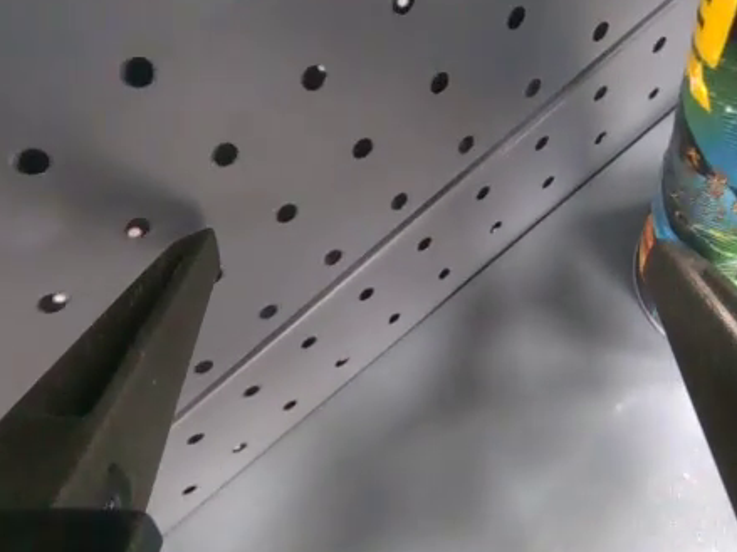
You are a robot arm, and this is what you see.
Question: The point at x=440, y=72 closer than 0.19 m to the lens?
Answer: yes

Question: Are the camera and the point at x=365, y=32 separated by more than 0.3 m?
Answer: no

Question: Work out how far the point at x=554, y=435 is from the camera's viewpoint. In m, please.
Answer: approximately 0.179 m

